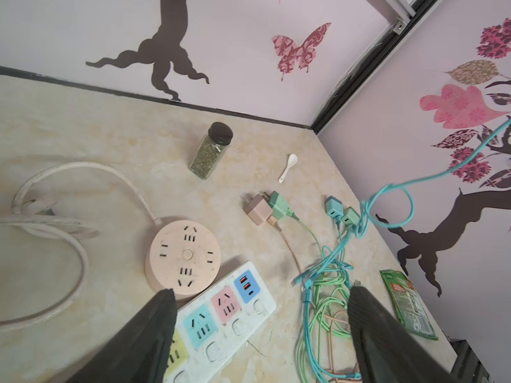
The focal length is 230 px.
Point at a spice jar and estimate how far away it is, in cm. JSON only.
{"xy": [215, 141], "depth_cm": 40.3}
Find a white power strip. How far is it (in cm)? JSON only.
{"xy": [222, 316], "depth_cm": 30.7}
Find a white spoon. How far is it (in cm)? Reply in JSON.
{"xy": [292, 158], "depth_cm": 67.1}
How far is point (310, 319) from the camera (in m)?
0.407
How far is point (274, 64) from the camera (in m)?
0.662
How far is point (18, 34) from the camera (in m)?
0.380
